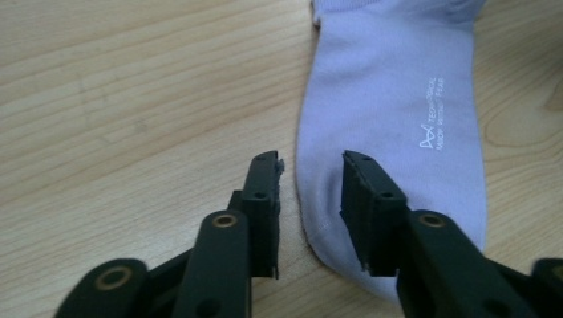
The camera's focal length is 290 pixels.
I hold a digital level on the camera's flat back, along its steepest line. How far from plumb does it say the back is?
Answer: 66°
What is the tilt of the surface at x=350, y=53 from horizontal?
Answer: 6°
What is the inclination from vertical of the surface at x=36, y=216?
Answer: 90°
